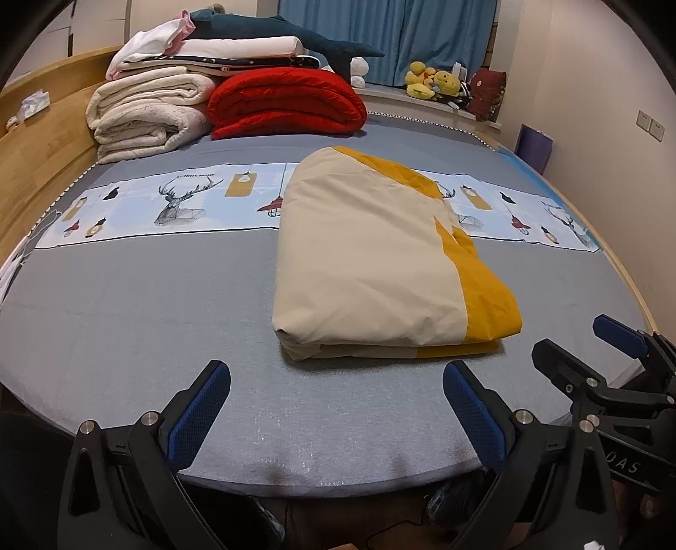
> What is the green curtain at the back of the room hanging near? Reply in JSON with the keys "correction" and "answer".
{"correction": "The curtain is blue, not green.", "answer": "It hangs near a ledge with plush toys on it."}
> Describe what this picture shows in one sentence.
Black gripper jaws with blue pads are in front of a grey-covered surface holding a folded beige and yellow cloth, with piled bedding, plush toys and a curtain behind it.
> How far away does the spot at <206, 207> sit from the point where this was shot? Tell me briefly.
Looks like 46.8 cm.
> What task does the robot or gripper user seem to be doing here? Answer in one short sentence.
It seems to be folding a large piece of fabric on a bed.
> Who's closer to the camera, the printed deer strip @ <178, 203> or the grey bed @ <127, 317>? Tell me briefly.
the grey bed
